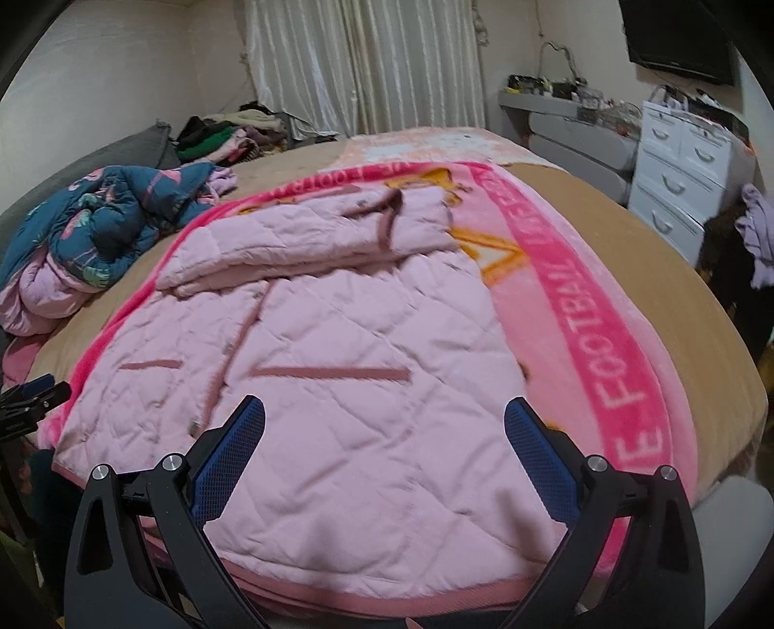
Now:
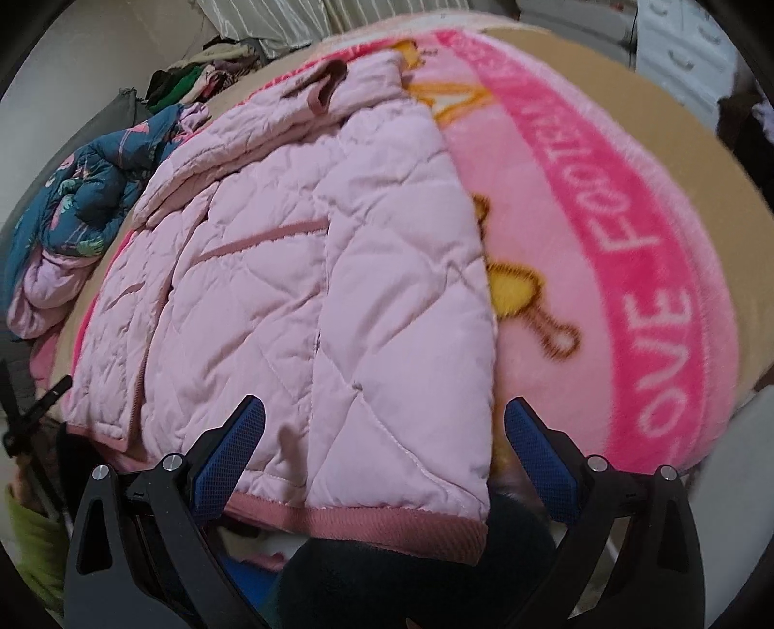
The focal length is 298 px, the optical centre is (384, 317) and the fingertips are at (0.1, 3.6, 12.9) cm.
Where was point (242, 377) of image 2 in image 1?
[347, 501]
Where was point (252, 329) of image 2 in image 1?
[350, 459]
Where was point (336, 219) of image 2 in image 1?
[418, 373]
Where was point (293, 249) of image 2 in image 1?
[383, 396]
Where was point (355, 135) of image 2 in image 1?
[420, 285]
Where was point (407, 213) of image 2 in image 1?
[480, 382]
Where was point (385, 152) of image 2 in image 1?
[456, 318]
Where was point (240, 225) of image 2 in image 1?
[314, 349]
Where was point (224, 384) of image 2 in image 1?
[322, 503]
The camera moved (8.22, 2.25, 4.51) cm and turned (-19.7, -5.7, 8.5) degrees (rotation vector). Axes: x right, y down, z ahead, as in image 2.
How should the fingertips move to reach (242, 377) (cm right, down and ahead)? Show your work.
Same point in image 1: (347, 501)
Lens distortion: too large to triangulate
Depth ≈ 14.6 cm
Right of the camera ≈ -7.7 cm
Down from the camera ≈ 3.3 cm
From the fingertips = (right, down, depth) - fingertips = (-7.7, 3.3, 14.6) - (0.1, 3.6, 12.9) = (-7.8, -0.3, 1.7) cm
Between the fingers? no
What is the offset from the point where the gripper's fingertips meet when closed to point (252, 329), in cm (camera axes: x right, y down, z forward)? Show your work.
Same point in image 1: (350, 459)
Lens distortion: small
With the camera's turn undone = (350, 459) rotated by (19.7, 5.7, -8.5) degrees = (394, 348)
Parallax in x = 394 - 252 = 142 px
Pixels from centre = 394 - 384 = 10 px
Depth = (focal length × move right - pixels from centre × move ahead) / parallax = (298 × 8.22 - 10 × 4.51) / 142 = (2449.56 - 45.1) / 142 = 2404.46 / 142 = 16.9 cm
Right of the camera ≈ -8.1 cm
Down from the camera ≈ 0.7 cm
From the fingertips = (right, down, depth) - fingertips = (-8.1, 0.7, 16.9) - (0.1, 3.6, 12.9) = (-8.2, -2.9, 4.0) cm
Between the fingers? no
